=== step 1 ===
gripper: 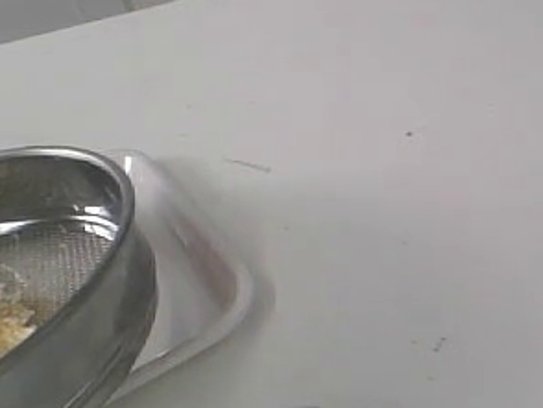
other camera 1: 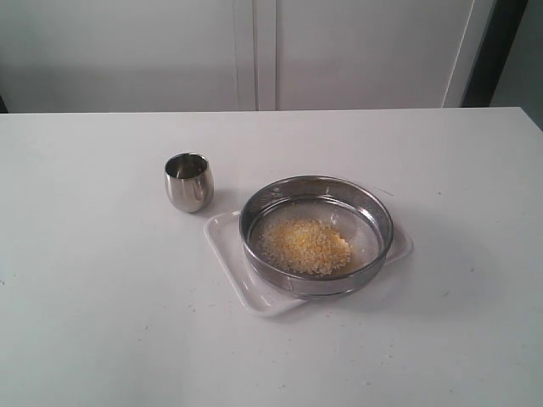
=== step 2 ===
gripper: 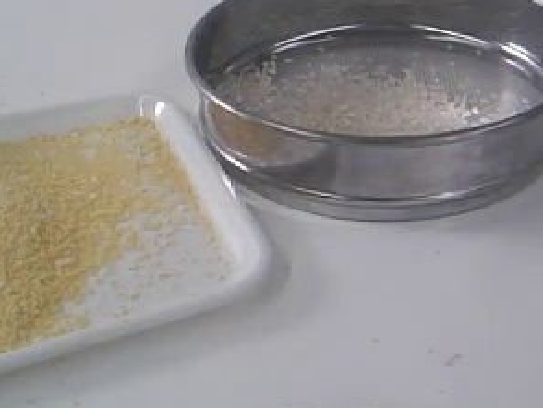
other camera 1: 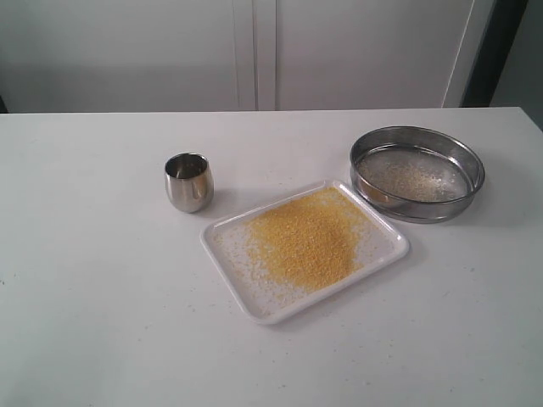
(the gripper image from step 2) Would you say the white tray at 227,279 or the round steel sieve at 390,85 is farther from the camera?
The round steel sieve.
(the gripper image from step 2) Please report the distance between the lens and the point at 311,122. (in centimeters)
~50.9cm.
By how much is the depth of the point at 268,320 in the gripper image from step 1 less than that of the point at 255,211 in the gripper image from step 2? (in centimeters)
6.1cm.
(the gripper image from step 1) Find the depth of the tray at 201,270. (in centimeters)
~42.0cm.
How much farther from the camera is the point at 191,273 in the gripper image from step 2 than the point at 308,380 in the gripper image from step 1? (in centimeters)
5.7cm.
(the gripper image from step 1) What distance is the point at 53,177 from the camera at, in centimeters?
~45.9cm.
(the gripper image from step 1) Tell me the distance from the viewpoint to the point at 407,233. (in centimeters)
~41.0cm.
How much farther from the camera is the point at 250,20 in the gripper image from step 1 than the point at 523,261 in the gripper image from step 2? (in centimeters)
24.4cm.
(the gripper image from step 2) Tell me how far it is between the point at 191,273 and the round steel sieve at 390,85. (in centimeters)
~19.7cm.
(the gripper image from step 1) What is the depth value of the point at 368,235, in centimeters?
~41.7cm.
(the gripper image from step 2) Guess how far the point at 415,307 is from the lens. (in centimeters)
~38.6cm.
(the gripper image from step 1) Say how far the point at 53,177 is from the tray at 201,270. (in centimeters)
~9.6cm.
